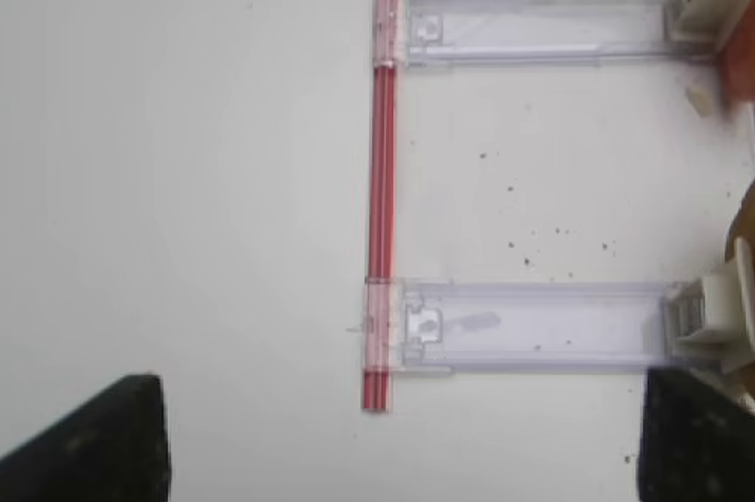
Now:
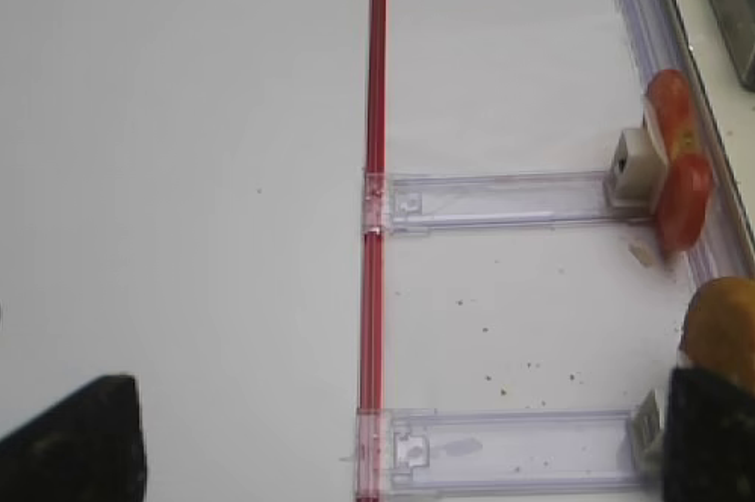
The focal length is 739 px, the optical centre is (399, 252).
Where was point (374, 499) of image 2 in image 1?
[383, 374]
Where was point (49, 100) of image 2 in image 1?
out of view
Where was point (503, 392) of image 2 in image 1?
[526, 261]
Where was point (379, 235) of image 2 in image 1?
[391, 69]
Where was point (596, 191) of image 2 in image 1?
[654, 18]
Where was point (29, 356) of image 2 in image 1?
[1, 204]
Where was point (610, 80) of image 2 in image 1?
out of view
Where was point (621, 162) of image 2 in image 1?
out of view
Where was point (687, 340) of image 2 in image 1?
[746, 220]
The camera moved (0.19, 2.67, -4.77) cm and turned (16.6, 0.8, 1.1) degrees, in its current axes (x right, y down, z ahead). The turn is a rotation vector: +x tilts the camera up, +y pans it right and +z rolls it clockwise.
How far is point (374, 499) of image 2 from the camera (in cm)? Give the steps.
In image 1: (383, 374)
Lens distortion: small
Corrected for the turn = (383, 374) rotated by (-16.6, -0.8, -1.1) degrees = (375, 613)
Parallax in y = 613 - 499 = 114 px
Pixels from centre = 613 - 252 = 361 px
Depth = (focal length × move down - pixels from centre × move ahead) / parallax = (739 × 2.67 - 361 × (-4.77)) / 114 = (1973.13 - (-1721.97)) / 114 = 3695.1 / 114 = 32.4 cm
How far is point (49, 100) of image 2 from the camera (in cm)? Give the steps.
In image 1: out of view, so can't triangulate
Depth by eye ≈ 47.2 cm
